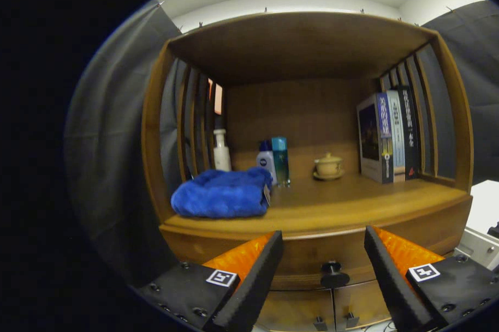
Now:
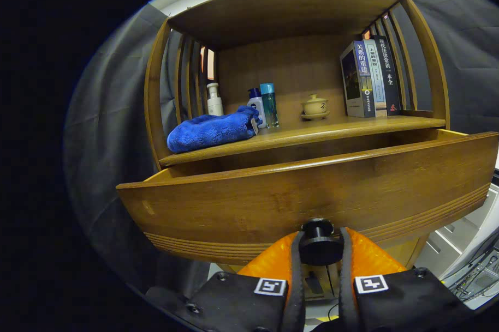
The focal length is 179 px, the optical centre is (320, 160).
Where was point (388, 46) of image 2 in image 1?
[412, 97]
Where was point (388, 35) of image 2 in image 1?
[412, 83]
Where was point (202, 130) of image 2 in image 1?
[211, 201]
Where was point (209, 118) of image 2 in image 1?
[216, 177]
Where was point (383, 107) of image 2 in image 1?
[402, 172]
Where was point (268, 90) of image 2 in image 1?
[280, 146]
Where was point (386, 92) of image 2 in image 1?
[406, 156]
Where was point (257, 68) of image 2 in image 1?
[267, 112]
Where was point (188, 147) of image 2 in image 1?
[195, 215]
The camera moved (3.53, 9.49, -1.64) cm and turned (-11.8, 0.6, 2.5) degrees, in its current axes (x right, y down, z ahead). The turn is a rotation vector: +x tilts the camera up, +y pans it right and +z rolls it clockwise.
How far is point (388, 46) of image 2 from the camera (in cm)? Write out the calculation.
In image 1: (412, 97)
Lens distortion: too large to triangulate
Depth by eye ~ 37.2 cm
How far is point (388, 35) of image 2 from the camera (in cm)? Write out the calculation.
In image 1: (412, 83)
Lens distortion: too large to triangulate
Depth by eye ~ 35.4 cm
